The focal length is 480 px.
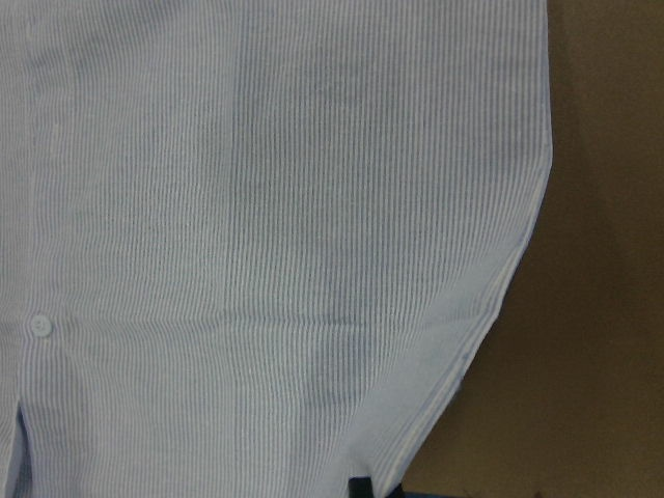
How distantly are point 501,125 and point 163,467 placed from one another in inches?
9.54

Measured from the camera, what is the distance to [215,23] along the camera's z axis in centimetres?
25.1

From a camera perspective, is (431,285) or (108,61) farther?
(108,61)

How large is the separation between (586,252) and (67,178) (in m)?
0.27

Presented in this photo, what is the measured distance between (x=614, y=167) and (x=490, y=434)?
0.13 m

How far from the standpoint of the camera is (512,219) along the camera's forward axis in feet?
0.71

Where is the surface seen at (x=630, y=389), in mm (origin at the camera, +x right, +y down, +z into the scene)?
(127, 61, 205)

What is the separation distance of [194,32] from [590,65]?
0.639 feet

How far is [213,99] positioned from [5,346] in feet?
0.61

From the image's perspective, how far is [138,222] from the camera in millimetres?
257

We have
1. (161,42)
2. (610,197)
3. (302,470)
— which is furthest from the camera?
(161,42)

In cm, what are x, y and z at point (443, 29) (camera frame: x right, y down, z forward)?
(5.2, -10.2, 22.5)

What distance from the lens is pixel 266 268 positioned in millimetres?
241

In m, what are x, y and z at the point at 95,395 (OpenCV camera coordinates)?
(-0.130, 0.081, 0.262)

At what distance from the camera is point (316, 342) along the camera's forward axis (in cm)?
23.4

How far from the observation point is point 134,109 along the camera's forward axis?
0.26 metres

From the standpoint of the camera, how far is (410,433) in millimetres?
160

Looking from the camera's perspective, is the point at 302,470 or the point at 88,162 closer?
the point at 302,470

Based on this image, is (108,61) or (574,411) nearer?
(574,411)

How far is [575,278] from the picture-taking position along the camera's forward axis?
211 millimetres

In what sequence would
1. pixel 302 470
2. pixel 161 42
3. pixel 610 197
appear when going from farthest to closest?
1. pixel 161 42
2. pixel 302 470
3. pixel 610 197

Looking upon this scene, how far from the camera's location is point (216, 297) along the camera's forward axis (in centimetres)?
24.5

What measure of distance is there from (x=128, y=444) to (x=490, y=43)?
0.27m
